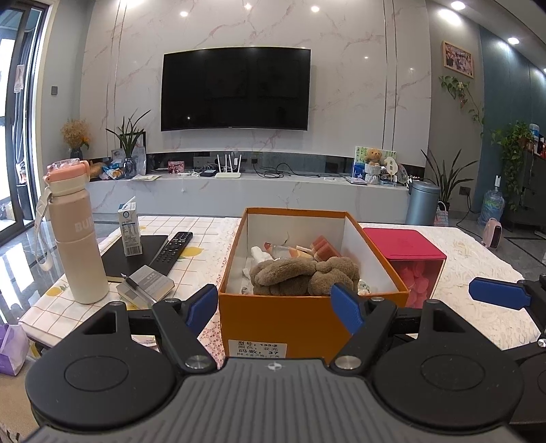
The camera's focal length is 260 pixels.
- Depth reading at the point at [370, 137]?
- 1.87 m.
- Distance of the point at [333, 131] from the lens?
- 1.86 m.
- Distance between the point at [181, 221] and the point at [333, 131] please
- 1.54 m.
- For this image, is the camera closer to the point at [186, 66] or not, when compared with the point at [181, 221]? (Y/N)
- N.
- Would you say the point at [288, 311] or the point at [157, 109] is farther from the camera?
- The point at [157, 109].
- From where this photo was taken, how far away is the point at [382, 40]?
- 1.54 m.
